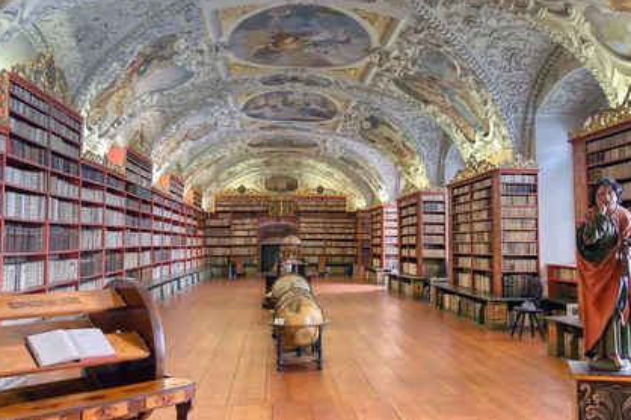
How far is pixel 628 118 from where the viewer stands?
6698 mm

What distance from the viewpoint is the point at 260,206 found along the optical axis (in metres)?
28.4

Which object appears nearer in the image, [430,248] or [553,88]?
[553,88]

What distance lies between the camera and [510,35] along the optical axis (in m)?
9.33

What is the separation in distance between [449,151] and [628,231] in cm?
1261

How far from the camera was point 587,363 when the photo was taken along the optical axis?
12.4 feet

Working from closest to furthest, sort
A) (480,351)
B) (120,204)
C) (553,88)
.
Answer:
(480,351)
(553,88)
(120,204)

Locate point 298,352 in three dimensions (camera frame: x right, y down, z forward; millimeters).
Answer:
(-244, 2067, 7990)

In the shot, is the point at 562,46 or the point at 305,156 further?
the point at 305,156

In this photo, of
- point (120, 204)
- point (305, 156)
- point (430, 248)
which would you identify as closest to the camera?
point (120, 204)

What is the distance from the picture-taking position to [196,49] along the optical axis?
11131 mm

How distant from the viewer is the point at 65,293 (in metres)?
3.50

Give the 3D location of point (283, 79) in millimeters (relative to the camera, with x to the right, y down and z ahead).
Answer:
(-832, -3397, 14183)

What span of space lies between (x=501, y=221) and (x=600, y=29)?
4.35m

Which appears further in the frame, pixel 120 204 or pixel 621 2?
pixel 120 204

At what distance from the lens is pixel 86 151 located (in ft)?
35.0

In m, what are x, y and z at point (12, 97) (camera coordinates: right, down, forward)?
(-3.98, -1.49, 7.36)

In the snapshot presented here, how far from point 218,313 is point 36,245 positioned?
224 inches

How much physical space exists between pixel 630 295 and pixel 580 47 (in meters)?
5.29

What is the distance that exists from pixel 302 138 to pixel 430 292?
9.20 metres

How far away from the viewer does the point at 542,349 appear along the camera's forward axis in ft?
27.4

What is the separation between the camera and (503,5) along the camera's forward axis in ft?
26.2

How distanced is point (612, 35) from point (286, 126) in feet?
43.1
